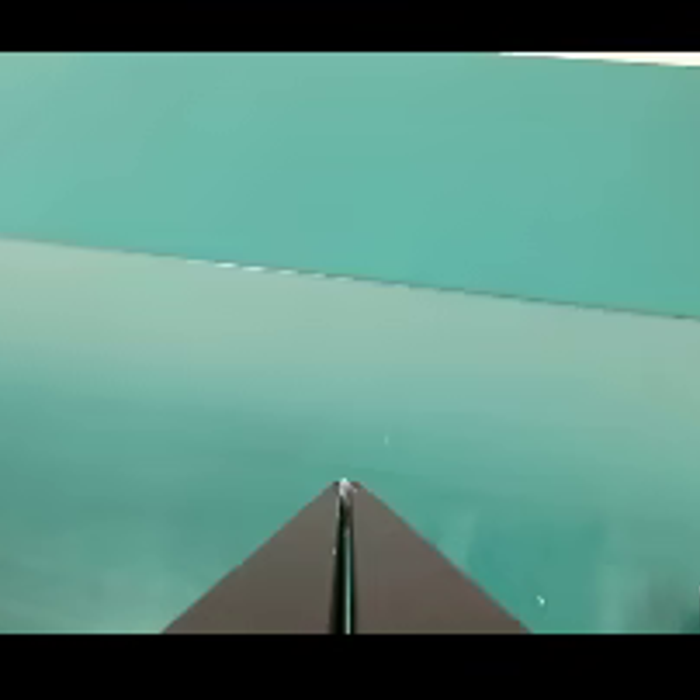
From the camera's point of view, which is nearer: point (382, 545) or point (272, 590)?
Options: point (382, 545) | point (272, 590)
point (272, 590)
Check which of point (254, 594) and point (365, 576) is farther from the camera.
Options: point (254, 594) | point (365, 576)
point (365, 576)
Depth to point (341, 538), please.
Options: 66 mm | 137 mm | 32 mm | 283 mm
137 mm
